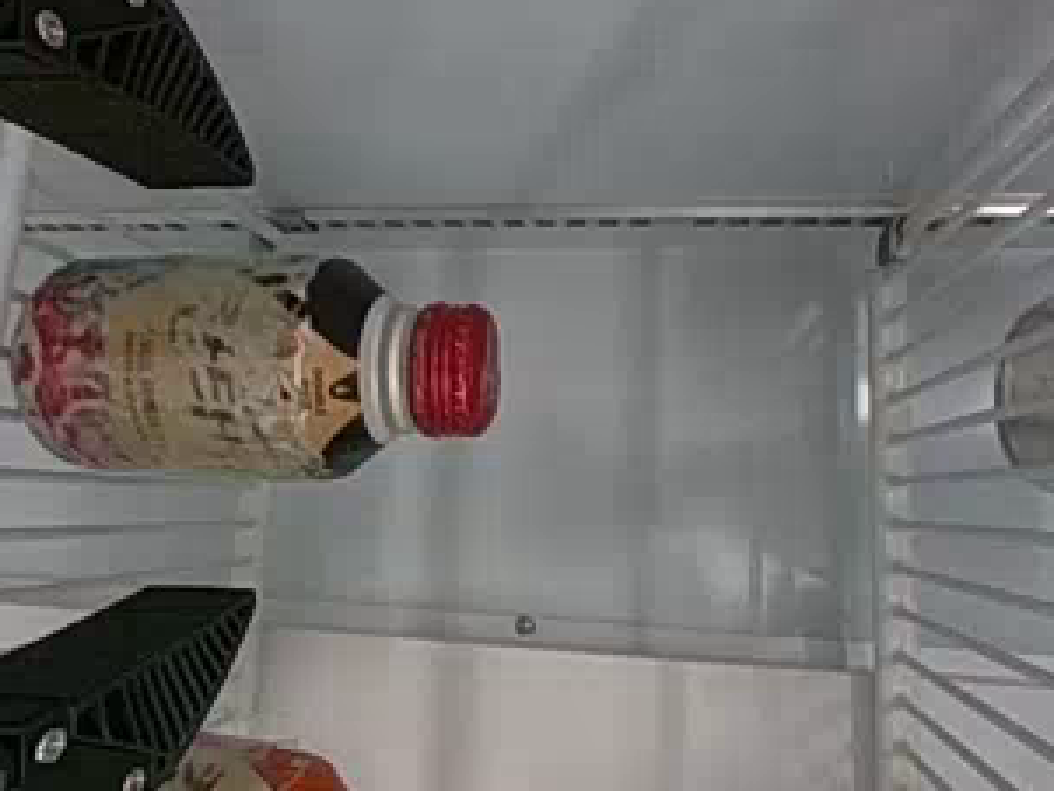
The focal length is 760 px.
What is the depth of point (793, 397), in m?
0.346
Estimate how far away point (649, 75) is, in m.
0.228
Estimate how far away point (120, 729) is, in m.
0.119
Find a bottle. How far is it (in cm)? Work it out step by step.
Position in the image: (222, 365)
Edge pixels: (12, 367), (495, 367)
Span in pixels = 495 - 12 = 483 px
Actual span ~ 13.1 cm
Distance = focal length * actual span / span in pixels = 760 * 13.1 / 483 = 20.6 cm
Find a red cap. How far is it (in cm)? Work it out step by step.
Position in the image: (456, 334)
Edge pixels: (455, 306), (455, 435)
Span in pixels = 435 - 306 = 129 px
Actual span ~ 3.5 cm
Distance = focal length * actual span / span in pixels = 760 * 3.5 / 129 = 20.6 cm
